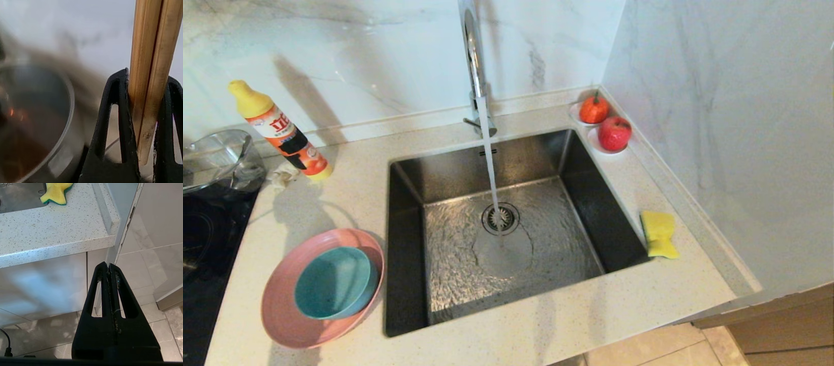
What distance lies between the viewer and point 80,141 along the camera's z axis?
423 millimetres

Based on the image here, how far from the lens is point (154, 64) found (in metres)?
0.099

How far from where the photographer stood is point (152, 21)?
86 millimetres

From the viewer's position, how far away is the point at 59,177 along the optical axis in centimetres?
38.8

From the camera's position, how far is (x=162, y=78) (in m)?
0.102

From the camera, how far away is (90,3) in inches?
15.07

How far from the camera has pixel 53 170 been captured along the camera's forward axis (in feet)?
1.214

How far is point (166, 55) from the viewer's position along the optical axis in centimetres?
9.5
